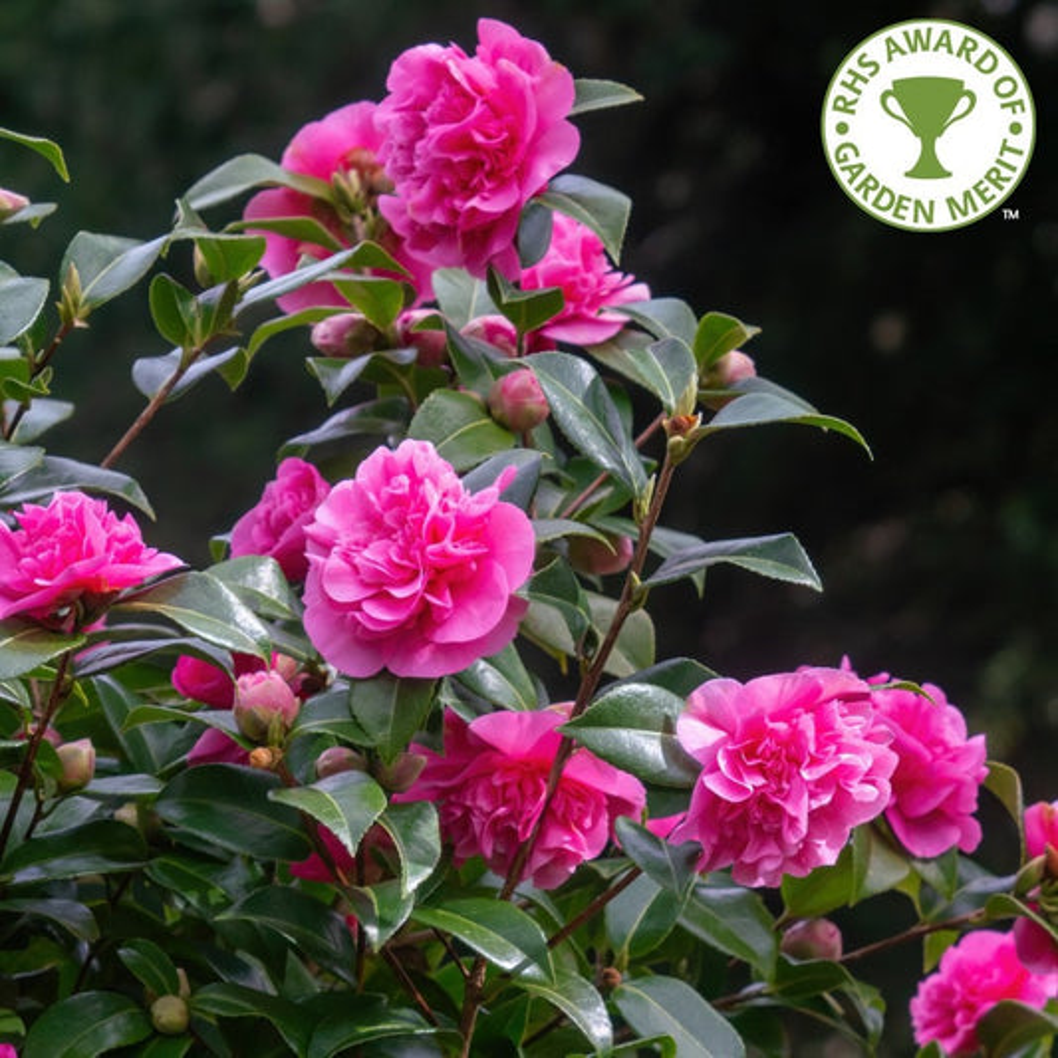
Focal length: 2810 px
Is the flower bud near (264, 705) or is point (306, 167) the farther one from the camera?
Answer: point (306, 167)
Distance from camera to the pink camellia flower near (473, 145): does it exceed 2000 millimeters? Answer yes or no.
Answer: no
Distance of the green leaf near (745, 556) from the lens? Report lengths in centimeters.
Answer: about 107.5 centimeters
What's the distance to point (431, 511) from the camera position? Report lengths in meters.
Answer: about 1.040 meters
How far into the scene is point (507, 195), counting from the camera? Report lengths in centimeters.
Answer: about 117.6 centimeters
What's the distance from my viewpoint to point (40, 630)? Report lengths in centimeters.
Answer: about 103.8 centimeters
